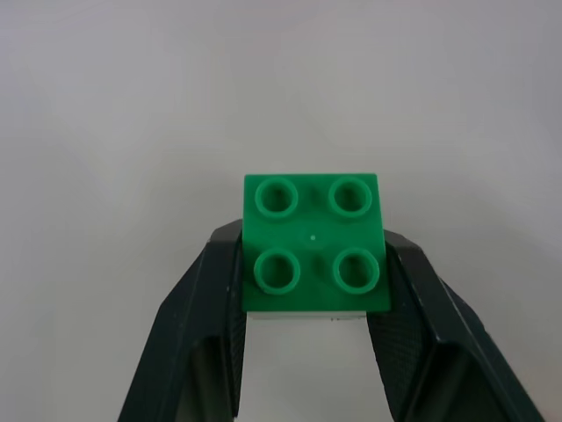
(1) What's the distance from my viewpoint to the green cube in m?
Solution: 0.078
(2) How far should the jaws open to grab the green cube in m?
Solution: 0.031
